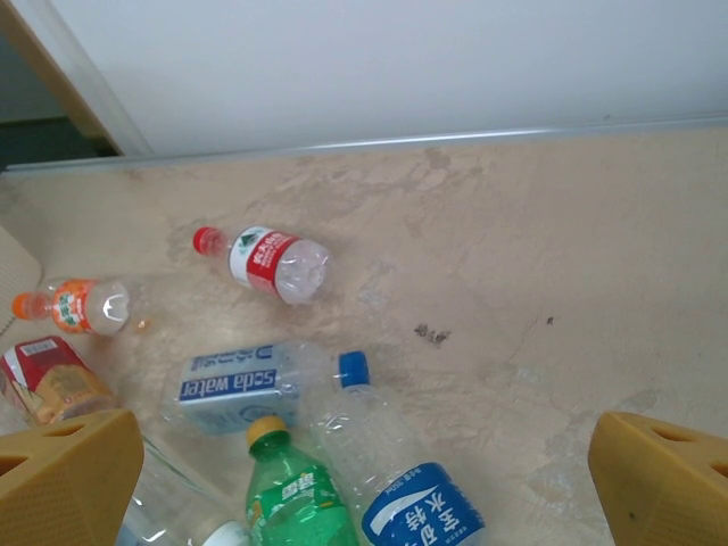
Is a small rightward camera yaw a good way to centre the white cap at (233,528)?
no
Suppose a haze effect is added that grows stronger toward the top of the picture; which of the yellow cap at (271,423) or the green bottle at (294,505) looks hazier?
the yellow cap
